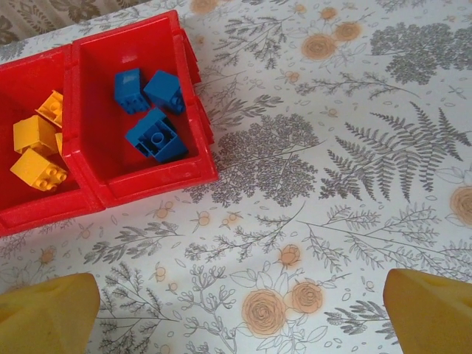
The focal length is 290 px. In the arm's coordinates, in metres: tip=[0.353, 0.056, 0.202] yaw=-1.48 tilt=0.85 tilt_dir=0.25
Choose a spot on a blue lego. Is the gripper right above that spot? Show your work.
Blue lego: pixel (130, 97)
Going straight down, the gripper lands at: (277, 292)
Gap right in the picture ≈ -0.152 m
Gap up in the picture ≈ 0.211 m
Picture right, in the arm's axes = (cos(yaw), sin(yaw)) = (cos(-1.48), sin(-1.48)) = (0.091, -0.996)
Picture up, in the arm's axes = (-sin(yaw), cos(yaw)) = (0.996, 0.091)
Move = gap right × picture right + gap up × picture up = -0.152 × (0.091, -0.996) + 0.211 × (0.996, 0.091) = (0.196, 0.171) m
Goal = tip + move = (0.353, 0.056) + (0.196, 0.171) = (0.549, 0.227) m
Length of the move = √(0.196² + 0.171²) = 0.260 m
Lined up (within 0.02 m)? 0.260 ≥ 0.02, so no
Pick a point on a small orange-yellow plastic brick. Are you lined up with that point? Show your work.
Small orange-yellow plastic brick: pixel (40, 173)
Going straight down, the gripper lands at: (277, 292)
Gap right in the picture ≈ -0.246 m
Gap up in the picture ≈ 0.123 m
Picture right, in the arm's axes = (cos(yaw), sin(yaw)) = (cos(-1.48), sin(-1.48)) = (0.091, -0.996)
Picture up, in the arm's axes = (-sin(yaw), cos(yaw)) = (0.996, 0.091)
Move = gap right × picture right + gap up × picture up = -0.246 × (0.091, -0.996) + 0.123 × (0.996, 0.091) = (0.100, 0.256) m
Goal = tip + move = (0.353, 0.056) + (0.100, 0.256) = (0.453, 0.312) m
Length of the move = √(0.100² + 0.256²) = 0.275 m
Lined up (within 0.02 m)? 0.275 ≥ 0.02, so no
